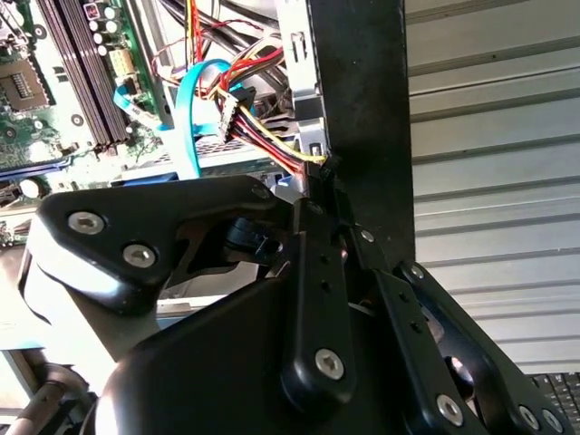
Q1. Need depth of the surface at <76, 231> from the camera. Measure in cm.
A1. 7.0

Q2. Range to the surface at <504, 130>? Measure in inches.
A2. 12.3

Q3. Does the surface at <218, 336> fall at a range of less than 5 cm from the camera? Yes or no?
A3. no

